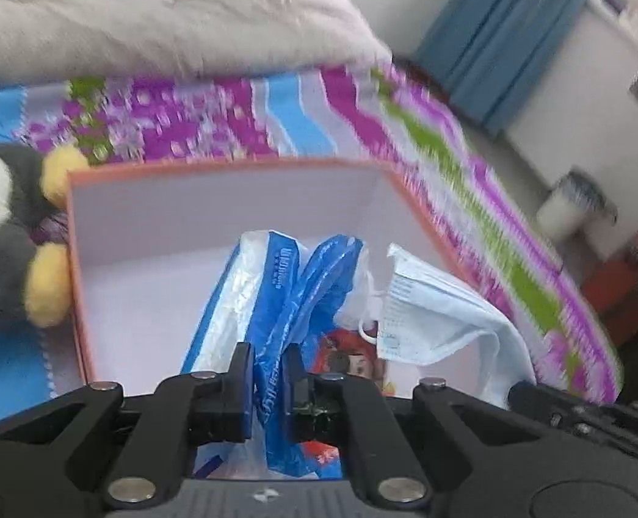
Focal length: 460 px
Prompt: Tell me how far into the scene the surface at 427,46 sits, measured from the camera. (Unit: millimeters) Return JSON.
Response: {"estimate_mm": 2232}

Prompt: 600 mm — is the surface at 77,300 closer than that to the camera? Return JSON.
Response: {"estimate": true}

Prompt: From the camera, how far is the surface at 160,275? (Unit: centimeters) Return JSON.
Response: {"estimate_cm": 41.2}

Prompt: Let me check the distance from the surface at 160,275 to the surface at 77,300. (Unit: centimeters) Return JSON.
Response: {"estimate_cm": 16.0}

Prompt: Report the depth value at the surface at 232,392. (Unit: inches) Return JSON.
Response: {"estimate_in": 4.0}

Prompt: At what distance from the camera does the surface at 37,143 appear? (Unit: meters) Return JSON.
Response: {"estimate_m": 0.432}

